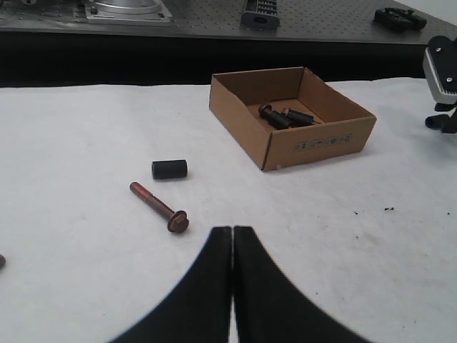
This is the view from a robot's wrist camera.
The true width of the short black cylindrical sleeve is 0.02 metres.
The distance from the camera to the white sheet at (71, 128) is 0.40 metres.
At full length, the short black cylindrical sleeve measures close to 0.03 metres.
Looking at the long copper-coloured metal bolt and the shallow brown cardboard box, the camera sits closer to the long copper-coloured metal bolt.
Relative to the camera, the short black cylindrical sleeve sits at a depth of 0.34 metres.
